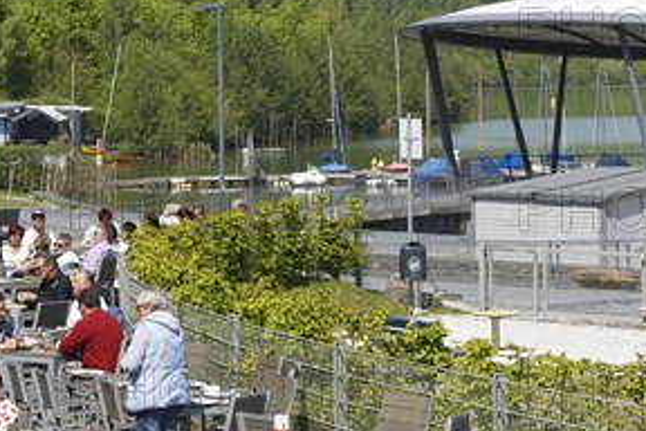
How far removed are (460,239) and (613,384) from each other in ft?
113

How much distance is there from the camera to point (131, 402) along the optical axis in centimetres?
1627

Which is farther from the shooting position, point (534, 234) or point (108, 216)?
point (534, 234)

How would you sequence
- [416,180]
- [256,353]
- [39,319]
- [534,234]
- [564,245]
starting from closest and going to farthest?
[256,353] → [39,319] → [564,245] → [534,234] → [416,180]

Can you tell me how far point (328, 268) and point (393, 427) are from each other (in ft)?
43.8

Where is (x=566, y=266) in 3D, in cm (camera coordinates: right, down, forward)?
(406, 84, 4005)

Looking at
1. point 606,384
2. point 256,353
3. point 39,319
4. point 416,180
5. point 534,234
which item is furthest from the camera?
point 416,180

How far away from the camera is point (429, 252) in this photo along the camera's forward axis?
147 ft

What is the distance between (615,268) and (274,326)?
20602 mm

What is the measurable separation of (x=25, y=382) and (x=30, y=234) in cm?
1036

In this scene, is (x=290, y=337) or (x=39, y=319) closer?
(x=290, y=337)

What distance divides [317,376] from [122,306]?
7.78m

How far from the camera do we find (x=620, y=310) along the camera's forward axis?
3388cm

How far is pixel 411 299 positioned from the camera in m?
34.6

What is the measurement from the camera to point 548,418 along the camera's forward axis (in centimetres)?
1557

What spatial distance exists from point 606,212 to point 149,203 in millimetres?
23516

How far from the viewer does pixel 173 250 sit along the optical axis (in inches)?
1070

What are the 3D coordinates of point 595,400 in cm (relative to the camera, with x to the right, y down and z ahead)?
(172, 117, 1512)

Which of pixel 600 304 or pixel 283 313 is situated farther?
pixel 600 304

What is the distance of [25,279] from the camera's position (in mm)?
26977

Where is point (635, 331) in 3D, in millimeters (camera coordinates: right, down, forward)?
(4070, 1503, 31221)

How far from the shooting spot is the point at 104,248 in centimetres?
2804

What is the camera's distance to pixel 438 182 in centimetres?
7154
